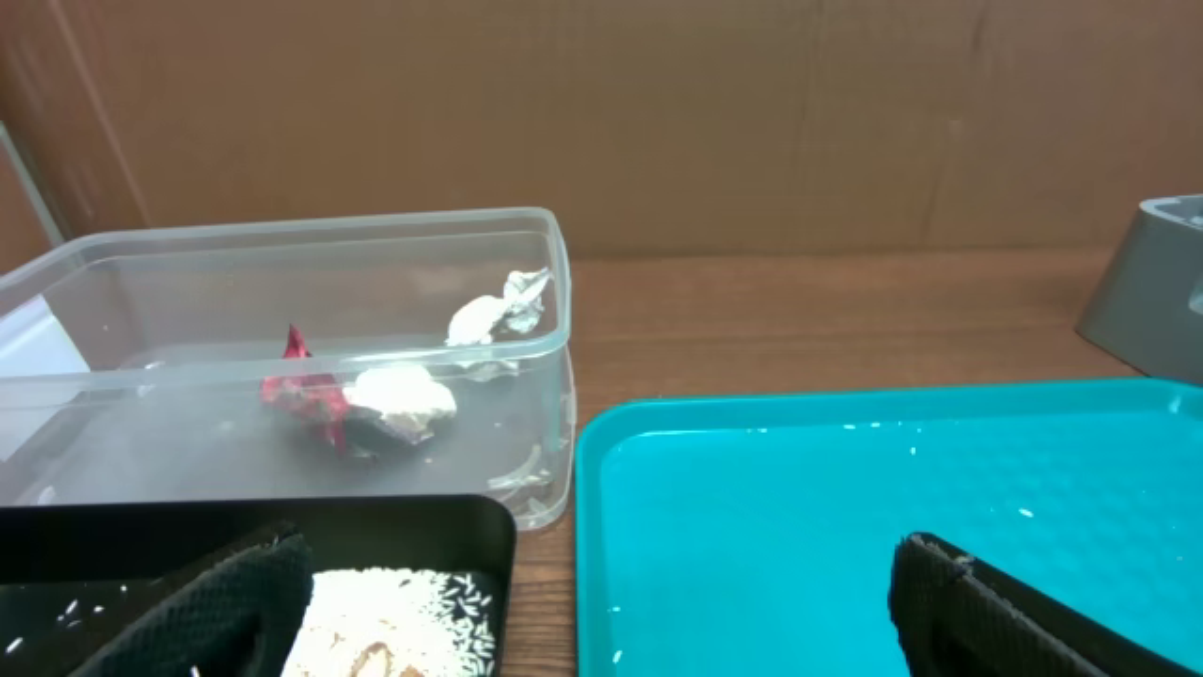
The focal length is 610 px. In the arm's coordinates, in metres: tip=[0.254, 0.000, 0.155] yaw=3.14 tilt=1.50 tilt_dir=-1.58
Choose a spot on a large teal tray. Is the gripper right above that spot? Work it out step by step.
Large teal tray: at (848, 508)
Spot straight below the gripper: below the image
Gap right in the image: about 0.129 m
Gap up in the image: about 0.166 m
Image right, in the arm's axes = (cos(yaw), sin(yaw)) = (cos(3.14), sin(3.14)) = (-1.000, 0.002)
Image up, in the arm's axes = (-sin(yaw), cos(yaw)) = (-0.002, -1.000)
Move = gap right * image right + gap up * image up = 0.129 * (-1.000, 0.002) + 0.166 * (-0.002, -1.000) = (-0.129, -0.166) m
New position = tip + move = (0.254, 0.000) + (-0.129, -0.166) = (0.125, -0.166) m
Distance to move = sqrt((-0.129)^2 + (-0.166)^2) = 0.210 m
Lined up (within 0.02 m)? 0.210 >= 0.02, so no
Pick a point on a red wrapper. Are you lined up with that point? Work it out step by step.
Red wrapper: at (301, 399)
Spot straight below the gripper: below the image
Gap right in the image: about -0.134 m
Gap up in the image: about 0.157 m
Image right, in the arm's axes = (cos(yaw), sin(yaw)) = (cos(3.14), sin(3.14)) = (-1.000, 0.002)
Image up, in the arm's axes = (-sin(yaw), cos(yaw)) = (-0.002, -1.000)
Move = gap right * image right + gap up * image up = -0.134 * (-1.000, 0.002) + 0.157 * (-0.002, -1.000) = (0.134, -0.157) m
New position = tip + move = (0.254, 0.000) + (0.134, -0.157) = (0.388, -0.157) m
Distance to move = sqrt(0.134^2 + (-0.157)^2) = 0.206 m
Lined up (within 0.02 m)? 0.206 >= 0.02, so no
